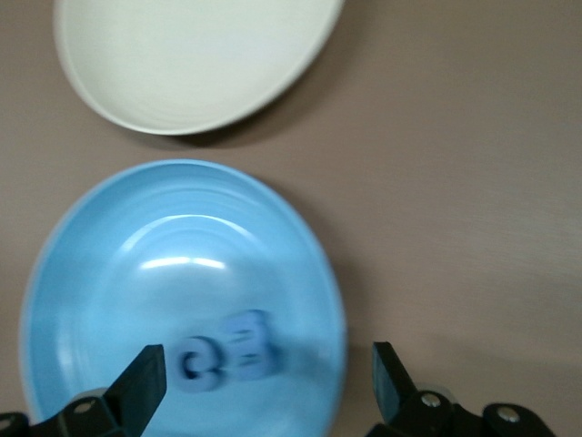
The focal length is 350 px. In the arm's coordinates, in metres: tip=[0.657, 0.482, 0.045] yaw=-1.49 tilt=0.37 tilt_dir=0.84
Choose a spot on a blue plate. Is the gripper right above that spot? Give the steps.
Blue plate: pixel (183, 255)
Spot straight below the gripper: (290, 334)
Offset right in the image ≈ -0.070 m
Offset up in the image ≈ 0.047 m
Image right, in the arm's axes = (cos(yaw), sin(yaw)) = (cos(-1.49), sin(-1.49)) = (0.081, -0.997)
Image up, in the arm's axes = (-sin(yaw), cos(yaw)) = (0.997, 0.081)
Move = offset right × image right + offset up × image up = -0.070 × (0.081, -0.997) + 0.047 × (0.997, 0.081) = (0.041, 0.074) m
New position = tip + move = (0.657, 0.482) + (0.041, 0.074) = (0.698, 0.556) m
Distance to move = √(0.041² + 0.074²) = 0.085 m
Lined up (within 0.02 m)? 0.085 ≥ 0.02, so no
